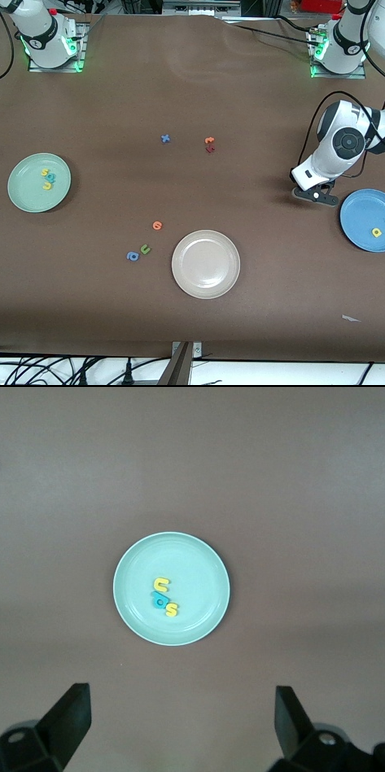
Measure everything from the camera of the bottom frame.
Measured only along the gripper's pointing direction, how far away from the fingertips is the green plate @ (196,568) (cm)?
39.0 cm.
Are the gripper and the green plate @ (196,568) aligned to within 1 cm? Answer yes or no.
No.
